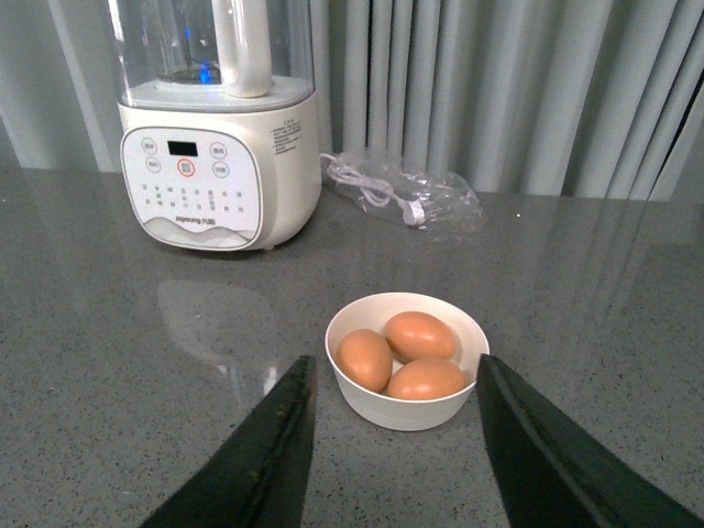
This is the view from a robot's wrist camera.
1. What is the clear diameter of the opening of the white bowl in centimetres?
Approximately 10.9 cm
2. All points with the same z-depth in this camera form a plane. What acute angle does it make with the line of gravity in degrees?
Approximately 30°
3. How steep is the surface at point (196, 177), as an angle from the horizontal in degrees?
Approximately 89°
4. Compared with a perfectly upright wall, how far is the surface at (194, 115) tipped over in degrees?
Approximately 32°
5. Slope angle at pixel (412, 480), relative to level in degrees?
Approximately 0°
